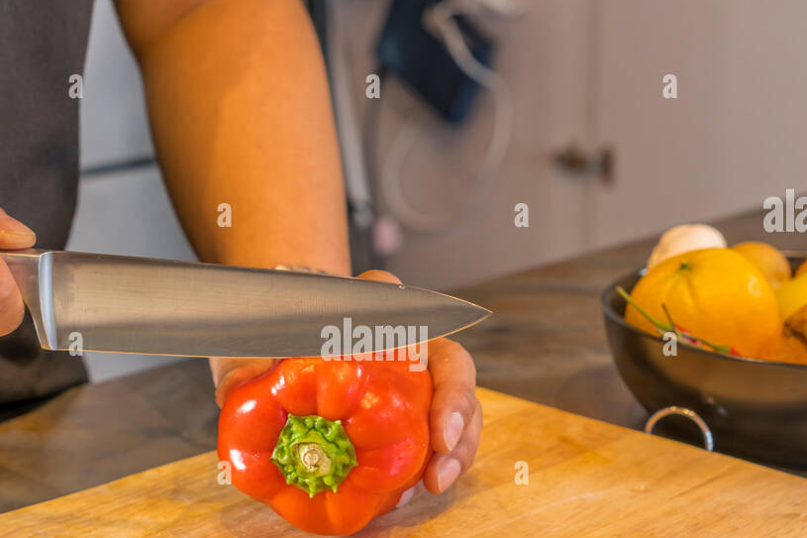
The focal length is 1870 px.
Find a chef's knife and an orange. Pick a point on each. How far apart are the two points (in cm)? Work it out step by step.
Chef's knife: pixel (218, 308), depth ~ 81.8 cm
Orange: pixel (710, 300), depth ~ 91.0 cm
Gap in the image plane ~ 23.2 cm
Depth gap = 91.0 - 81.8 = 9.2 cm
Total distance = sqrt(gap in the image plane**2 + depth gap**2) = sqrt(23.2**2 + 9.2**2) = 25.0 cm
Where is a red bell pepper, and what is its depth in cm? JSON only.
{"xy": [328, 438], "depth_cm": 84.2}
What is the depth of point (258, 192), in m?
1.009
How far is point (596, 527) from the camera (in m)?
0.835
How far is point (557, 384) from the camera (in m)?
1.046
